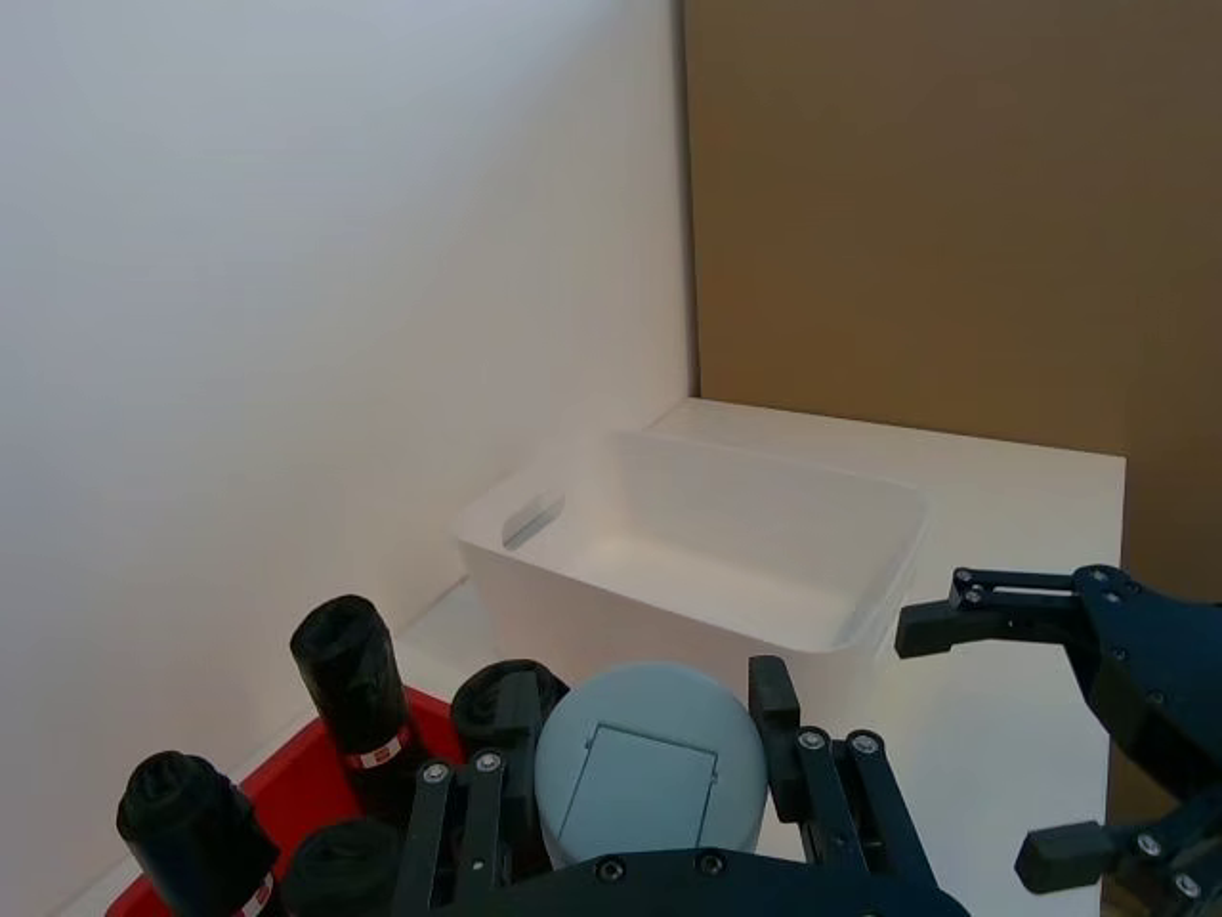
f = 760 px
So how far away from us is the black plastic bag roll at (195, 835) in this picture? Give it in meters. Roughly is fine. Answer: 0.29
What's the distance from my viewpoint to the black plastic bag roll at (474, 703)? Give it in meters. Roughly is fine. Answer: 0.31
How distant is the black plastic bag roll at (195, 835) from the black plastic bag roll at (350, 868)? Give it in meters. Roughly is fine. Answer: 0.09
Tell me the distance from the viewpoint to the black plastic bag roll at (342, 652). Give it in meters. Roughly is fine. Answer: 0.35
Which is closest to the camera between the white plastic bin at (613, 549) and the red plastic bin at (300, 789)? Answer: red plastic bin
